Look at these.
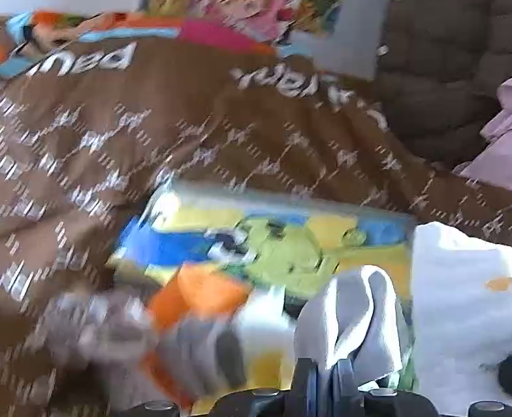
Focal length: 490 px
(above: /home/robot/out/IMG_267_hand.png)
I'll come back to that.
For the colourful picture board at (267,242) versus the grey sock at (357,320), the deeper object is the colourful picture board.
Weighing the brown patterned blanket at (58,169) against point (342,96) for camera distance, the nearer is the brown patterned blanket at (58,169).
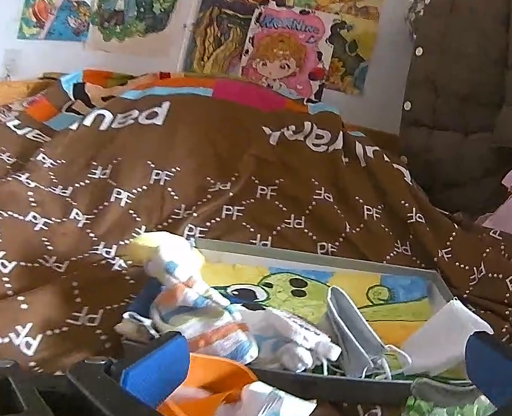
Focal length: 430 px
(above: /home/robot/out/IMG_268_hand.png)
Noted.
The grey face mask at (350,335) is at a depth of 0.375 m.
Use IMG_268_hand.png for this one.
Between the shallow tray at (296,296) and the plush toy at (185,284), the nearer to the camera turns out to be the plush toy.
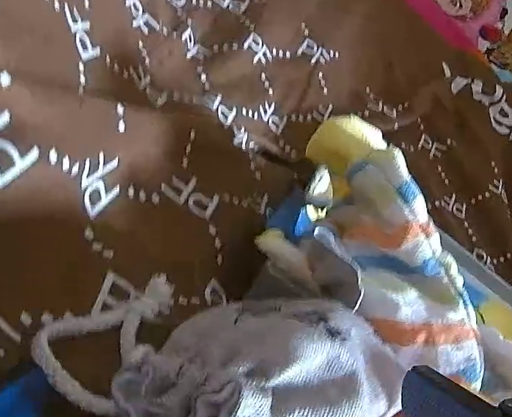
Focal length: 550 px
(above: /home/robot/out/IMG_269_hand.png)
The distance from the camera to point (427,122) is 0.611 m.
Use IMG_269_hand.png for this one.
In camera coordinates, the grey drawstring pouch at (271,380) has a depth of 0.145 m.
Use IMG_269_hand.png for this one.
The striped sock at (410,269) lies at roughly 0.269 m from the camera.
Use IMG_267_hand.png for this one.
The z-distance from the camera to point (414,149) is 0.969 m.
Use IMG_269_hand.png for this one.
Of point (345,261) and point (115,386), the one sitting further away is point (345,261).
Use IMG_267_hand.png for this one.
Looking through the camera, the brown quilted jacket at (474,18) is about 0.872 m away.
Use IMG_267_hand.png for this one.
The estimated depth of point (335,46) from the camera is 1.302 m.
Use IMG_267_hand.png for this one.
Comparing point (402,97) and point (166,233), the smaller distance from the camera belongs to point (166,233).
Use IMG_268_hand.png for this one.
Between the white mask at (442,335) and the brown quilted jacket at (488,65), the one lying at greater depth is the brown quilted jacket.
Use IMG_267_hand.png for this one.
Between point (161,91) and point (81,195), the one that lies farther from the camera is point (161,91).
